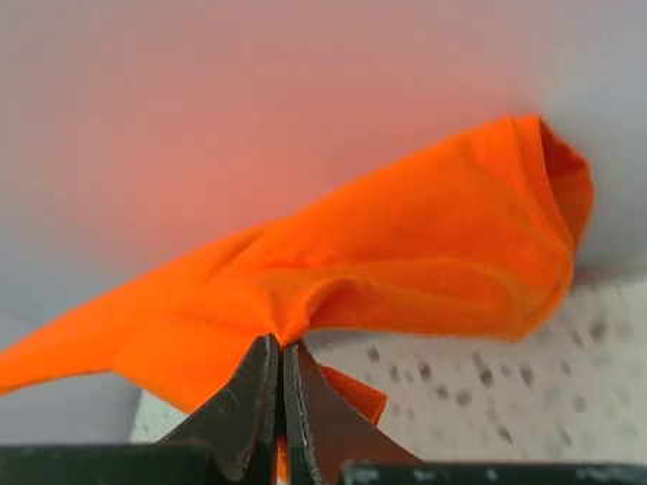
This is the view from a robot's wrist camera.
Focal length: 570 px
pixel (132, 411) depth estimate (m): 0.992
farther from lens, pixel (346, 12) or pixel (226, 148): pixel (226, 148)
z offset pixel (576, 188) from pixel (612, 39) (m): 0.084
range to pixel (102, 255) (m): 0.650
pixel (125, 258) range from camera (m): 0.647
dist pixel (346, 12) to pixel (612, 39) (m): 0.158
